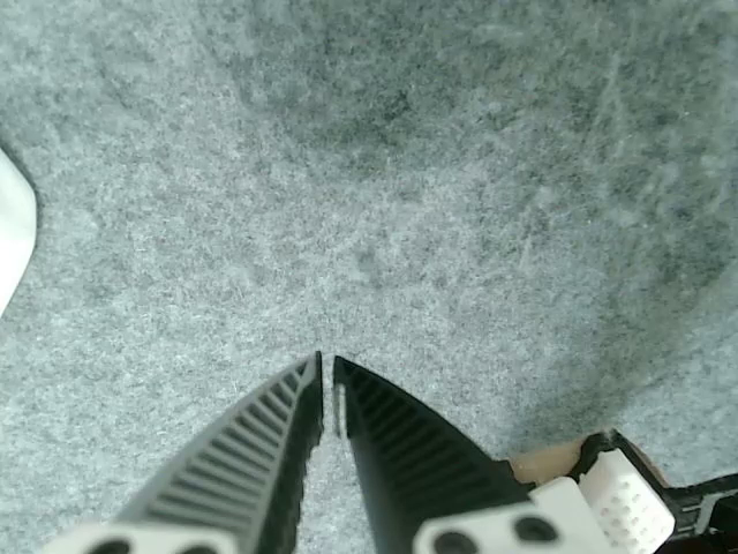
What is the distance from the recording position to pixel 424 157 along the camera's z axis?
0.545 ft

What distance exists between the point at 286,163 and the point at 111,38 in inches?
2.23

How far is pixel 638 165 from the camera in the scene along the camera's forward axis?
0.176m

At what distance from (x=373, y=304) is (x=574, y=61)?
3.98 inches

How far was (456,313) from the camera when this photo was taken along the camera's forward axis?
7.65 inches

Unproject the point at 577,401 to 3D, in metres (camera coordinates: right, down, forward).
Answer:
(0.089, 0.052, 0.222)

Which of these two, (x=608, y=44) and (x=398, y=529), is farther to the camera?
(x=608, y=44)

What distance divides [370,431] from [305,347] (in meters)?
0.096

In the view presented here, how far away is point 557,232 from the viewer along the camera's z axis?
0.603 feet

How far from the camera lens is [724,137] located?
0.573ft

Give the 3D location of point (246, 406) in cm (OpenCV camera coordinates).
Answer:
(-2.5, 2.6, 10.7)

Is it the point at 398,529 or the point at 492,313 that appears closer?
the point at 398,529

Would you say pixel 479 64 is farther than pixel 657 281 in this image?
No

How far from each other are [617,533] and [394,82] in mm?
233

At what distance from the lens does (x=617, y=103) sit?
165 millimetres

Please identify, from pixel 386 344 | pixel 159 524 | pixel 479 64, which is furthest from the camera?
pixel 386 344

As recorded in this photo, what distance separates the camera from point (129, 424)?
206 mm

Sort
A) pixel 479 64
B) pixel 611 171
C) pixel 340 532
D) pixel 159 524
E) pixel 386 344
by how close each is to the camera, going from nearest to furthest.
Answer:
pixel 159 524, pixel 479 64, pixel 611 171, pixel 386 344, pixel 340 532

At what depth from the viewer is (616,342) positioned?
212 mm

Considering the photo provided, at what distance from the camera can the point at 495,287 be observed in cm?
19.1

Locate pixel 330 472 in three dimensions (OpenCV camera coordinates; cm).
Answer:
(-1.6, 8.6, 23.2)

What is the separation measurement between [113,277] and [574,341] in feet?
0.566

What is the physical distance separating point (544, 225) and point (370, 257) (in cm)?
6.2
